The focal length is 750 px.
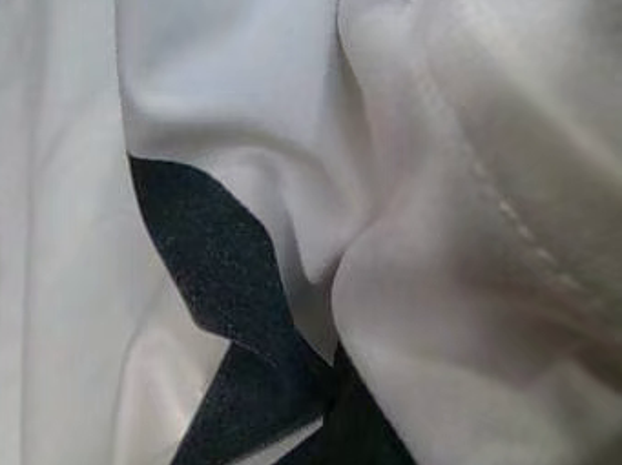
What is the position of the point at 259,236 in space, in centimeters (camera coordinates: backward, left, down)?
(-8.6, 0.6, 0.1)

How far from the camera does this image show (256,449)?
87mm

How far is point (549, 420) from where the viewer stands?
61 mm

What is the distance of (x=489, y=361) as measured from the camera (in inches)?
2.52

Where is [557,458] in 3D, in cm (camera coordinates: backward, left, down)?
(-6.0, -2.1, 1.9)

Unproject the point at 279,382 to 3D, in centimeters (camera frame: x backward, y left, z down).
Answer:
(-8.6, 0.4, 1.7)

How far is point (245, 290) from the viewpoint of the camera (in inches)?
3.42

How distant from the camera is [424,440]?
0.062 meters

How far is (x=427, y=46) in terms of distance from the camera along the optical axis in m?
0.067

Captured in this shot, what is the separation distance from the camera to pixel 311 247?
0.284 ft

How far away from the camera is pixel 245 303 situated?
8.7 centimetres

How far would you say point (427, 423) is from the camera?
0.063 meters
